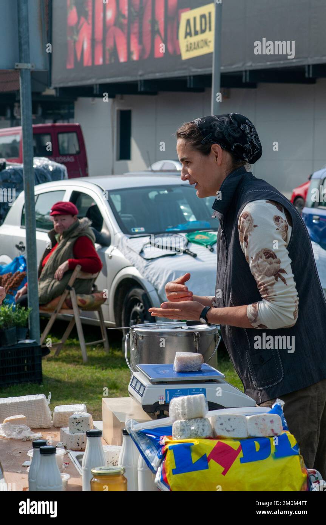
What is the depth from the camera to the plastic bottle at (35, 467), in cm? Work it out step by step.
Opposite edges: (39, 439), (33, 490)
Real span parallel to the image plane ≈ 15.6 cm
Span in pixels = √((39 − 33)² + (490 − 439)²) = 51 px
Focal length ≈ 730 px
Distance from the camera = focal length × real span ÷ span in pixels = 730 × 15.6 ÷ 51 = 223.3 cm
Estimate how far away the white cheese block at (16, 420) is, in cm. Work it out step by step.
Opposite edges: (3, 421), (26, 421)
Real span parallel to the image plane ≈ 10.5 cm
Span in pixels = 26 − 3 = 23 px
Distance from the camera = focal length × real span ÷ span in pixels = 730 × 10.5 ÷ 23 = 333.3 cm
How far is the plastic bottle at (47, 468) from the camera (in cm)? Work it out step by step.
Opposite edges: (49, 445), (49, 491)
Real span parallel to the image plane ≈ 13.4 cm
Span in pixels = 491 − 445 = 46 px
Distance from the camera = focal length × real span ÷ span in pixels = 730 × 13.4 ÷ 46 = 212.7 cm
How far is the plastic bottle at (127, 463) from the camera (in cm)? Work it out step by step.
Opposite edges: (129, 434), (127, 490)
Real span parallel to the image plane ≈ 17.6 cm
Span in pixels = √((129 − 127)² + (490 − 434)²) = 56 px
Distance from the camera = focal length × real span ÷ span in pixels = 730 × 17.6 ÷ 56 = 229.4 cm
